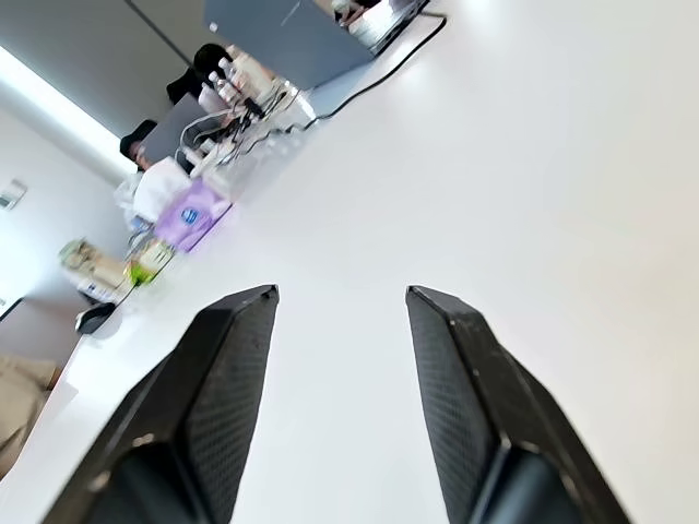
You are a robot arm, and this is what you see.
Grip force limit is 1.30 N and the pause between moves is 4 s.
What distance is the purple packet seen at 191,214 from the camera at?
~55.1 cm
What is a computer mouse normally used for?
Moving a computer's pointer.
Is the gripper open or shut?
Open.
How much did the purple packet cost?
Can't tell from the photo.
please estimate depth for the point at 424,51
~39.9 cm
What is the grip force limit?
The grip force limit is 1.30 N.
